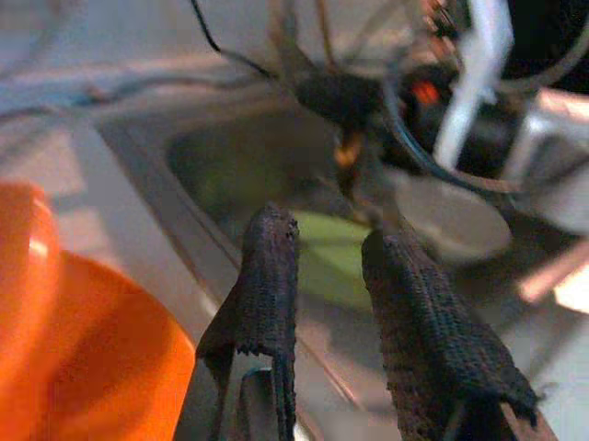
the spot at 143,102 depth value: 43 cm.
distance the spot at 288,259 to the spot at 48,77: 45 cm.
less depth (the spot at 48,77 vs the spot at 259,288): The spot at 259,288.
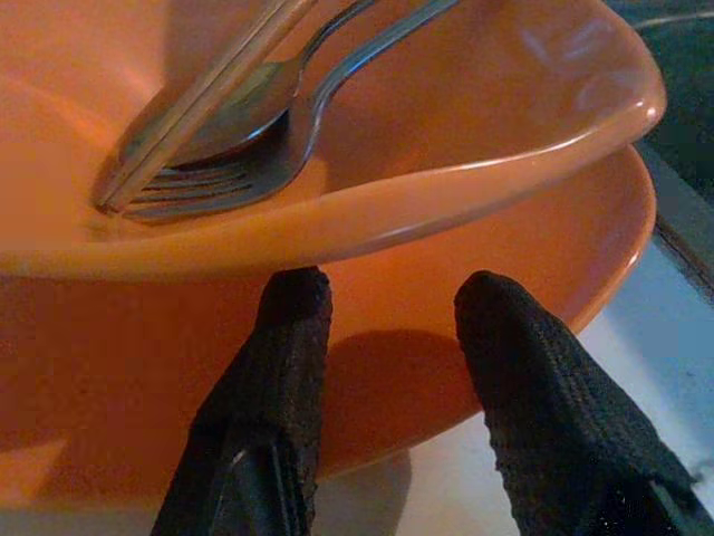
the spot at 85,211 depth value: 12 cm.
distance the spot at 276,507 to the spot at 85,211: 10 cm.
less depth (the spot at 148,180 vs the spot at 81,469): The spot at 81,469.
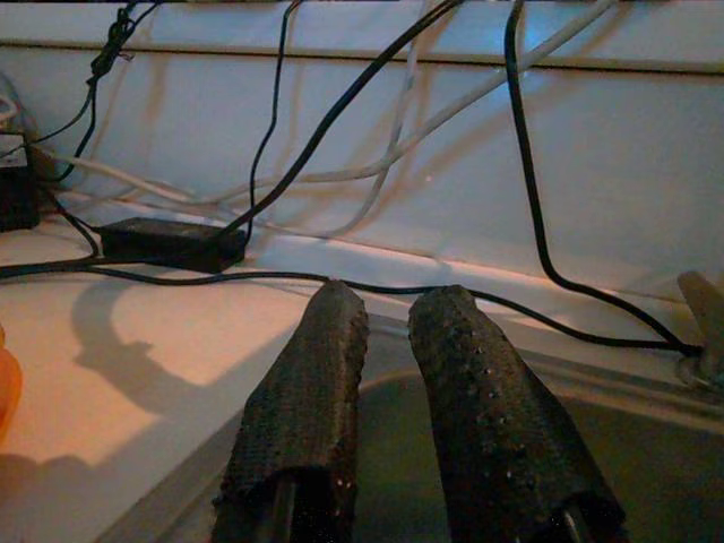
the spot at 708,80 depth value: 29 cm.
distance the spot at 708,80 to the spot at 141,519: 40 cm.
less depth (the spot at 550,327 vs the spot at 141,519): The spot at 141,519.
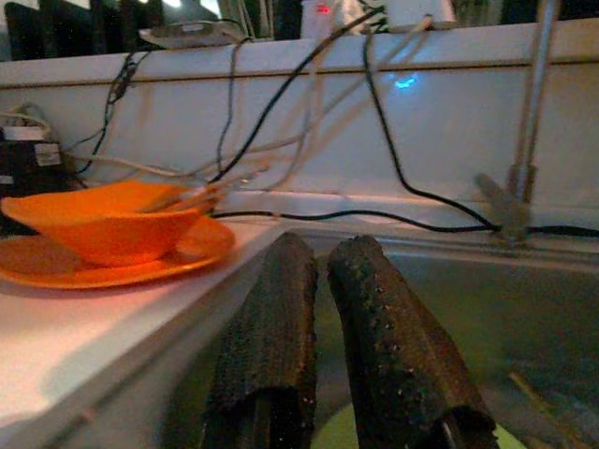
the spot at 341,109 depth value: 48 cm.
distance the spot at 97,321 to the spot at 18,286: 11 cm.
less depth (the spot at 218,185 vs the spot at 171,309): The spot at 171,309.
